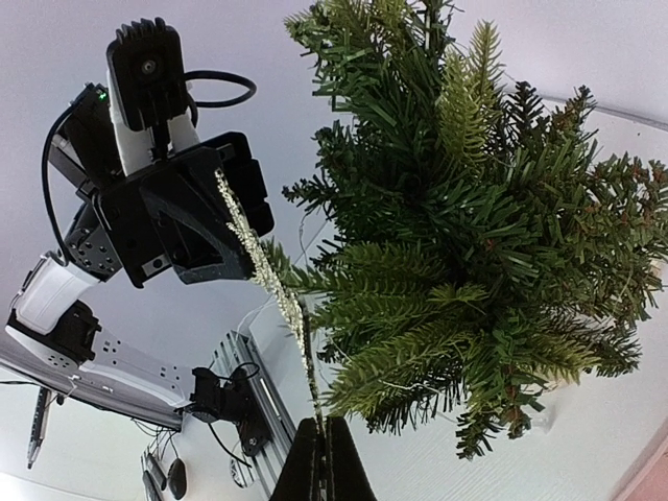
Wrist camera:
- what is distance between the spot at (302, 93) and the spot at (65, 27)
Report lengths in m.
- Approx. 0.453 m
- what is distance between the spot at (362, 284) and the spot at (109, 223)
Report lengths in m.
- Approx. 0.144 m
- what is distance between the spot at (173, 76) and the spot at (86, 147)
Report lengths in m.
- Approx. 0.108 m
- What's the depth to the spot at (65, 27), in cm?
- Approx. 40.1 cm
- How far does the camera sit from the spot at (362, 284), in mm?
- Approx. 129 mm
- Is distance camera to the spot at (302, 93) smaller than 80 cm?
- Yes
